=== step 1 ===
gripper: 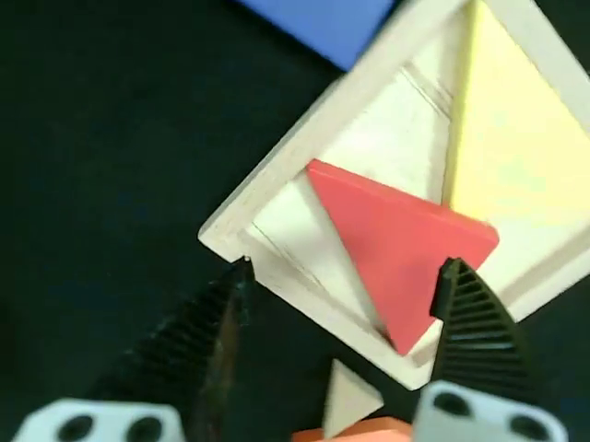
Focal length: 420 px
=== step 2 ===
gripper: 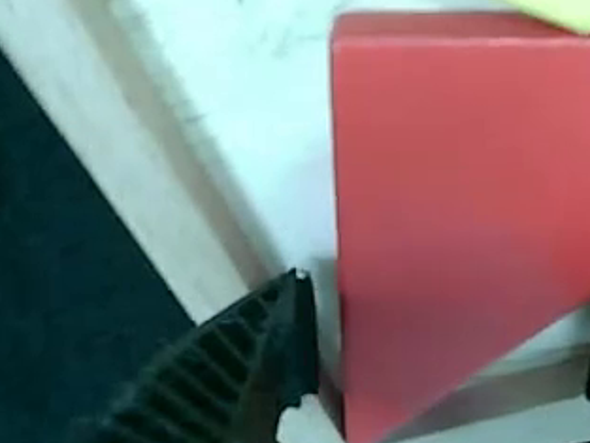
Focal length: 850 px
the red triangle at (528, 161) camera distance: 116 mm
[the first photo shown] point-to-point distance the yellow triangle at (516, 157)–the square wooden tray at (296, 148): 76 mm
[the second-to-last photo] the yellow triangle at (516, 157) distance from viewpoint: 144 mm
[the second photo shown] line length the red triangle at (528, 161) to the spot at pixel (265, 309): 42 mm
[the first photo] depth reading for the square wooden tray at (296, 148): 136 mm
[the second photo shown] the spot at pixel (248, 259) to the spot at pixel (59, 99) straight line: 37 mm
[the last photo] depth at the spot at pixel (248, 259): 134 mm
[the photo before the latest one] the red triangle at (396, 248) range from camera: 156 mm
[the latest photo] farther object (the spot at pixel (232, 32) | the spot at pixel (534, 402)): the spot at pixel (534, 402)
